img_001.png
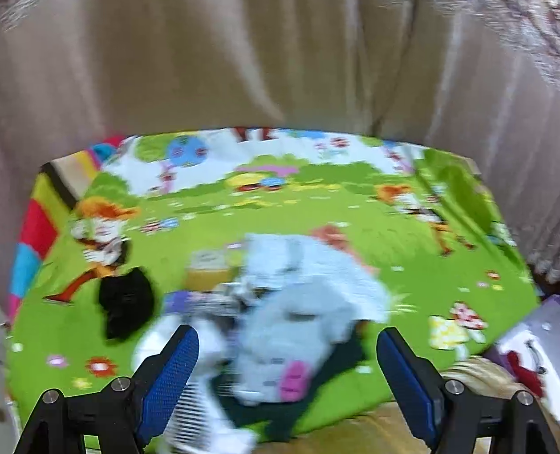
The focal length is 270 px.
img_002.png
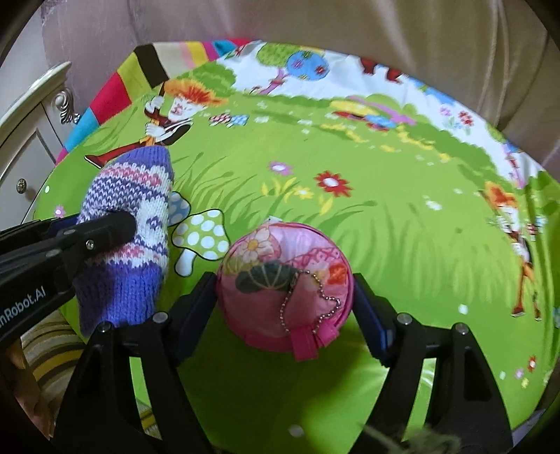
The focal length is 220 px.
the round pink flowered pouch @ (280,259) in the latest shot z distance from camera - 107 millimetres
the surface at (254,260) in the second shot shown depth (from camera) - 107 millimetres
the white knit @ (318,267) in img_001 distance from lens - 265 millimetres
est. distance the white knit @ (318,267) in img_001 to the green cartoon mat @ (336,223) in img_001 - 211 millimetres
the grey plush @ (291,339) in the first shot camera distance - 214 millimetres
